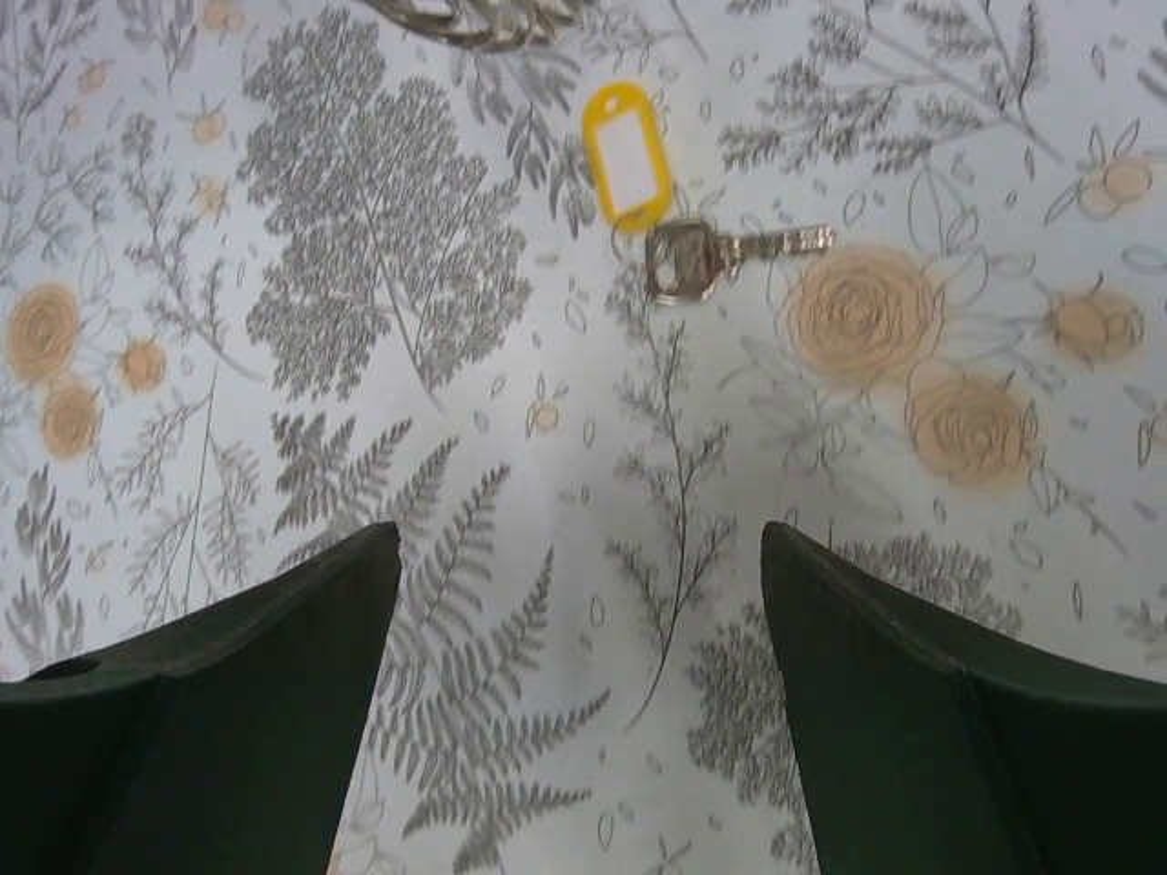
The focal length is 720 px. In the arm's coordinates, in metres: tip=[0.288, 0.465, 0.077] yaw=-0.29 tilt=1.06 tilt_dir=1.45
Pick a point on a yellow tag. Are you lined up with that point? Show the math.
Yellow tag: pixel (626, 154)
Spot straight below the gripper: (638, 544)
Offset right in the image ≈ -0.002 m
Offset up in the image ≈ 0.117 m
Image right, in the arm's axes = (cos(yaw), sin(yaw)) = (cos(-0.29), sin(-0.29)) = (0.958, -0.286)
Image up, in the arm's axes = (-sin(yaw), cos(yaw)) = (0.286, 0.958)
Move = offset right × image right + offset up × image up = -0.002 × (0.958, -0.286) + 0.117 × (0.286, 0.958) = (0.032, 0.113) m
Goal = tip + move = (0.288, 0.465) + (0.032, 0.113) = (0.320, 0.578) m
Length of the move = √(0.032² + 0.113²) = 0.117 m
Lined up (within 0.02 m)? 0.117 ≥ 0.02, so no
